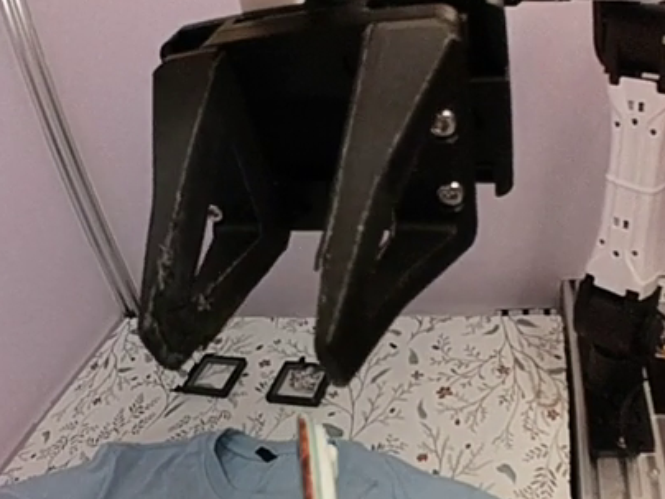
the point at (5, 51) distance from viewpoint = 73.1 cm
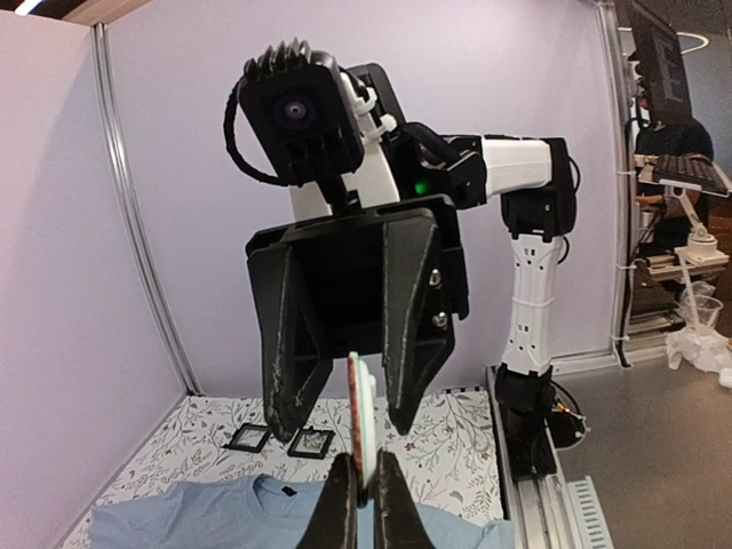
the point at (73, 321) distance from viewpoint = 60.9 cm
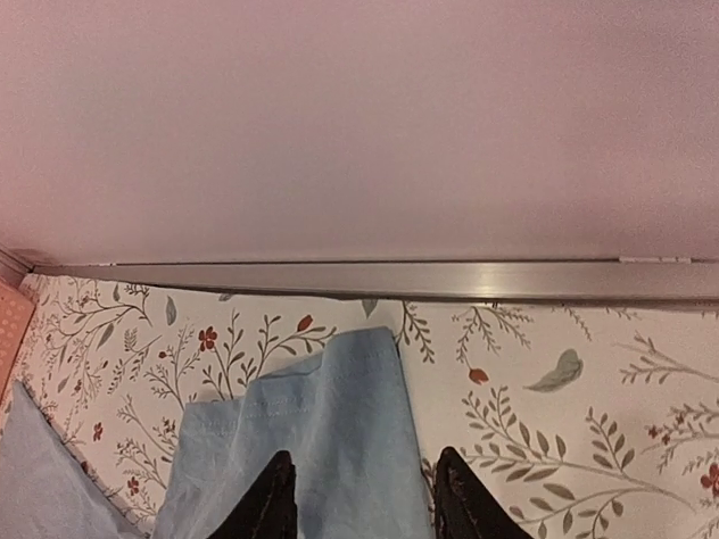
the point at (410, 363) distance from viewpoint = 18.5 cm
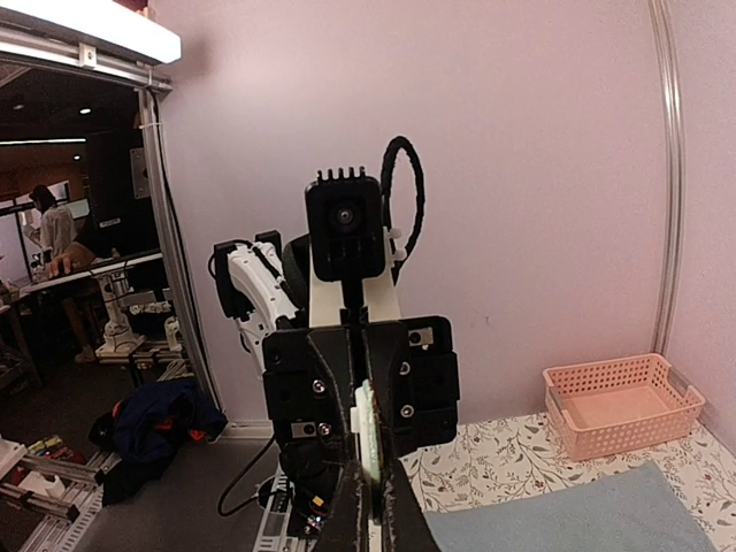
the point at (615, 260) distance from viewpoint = 69.6 cm
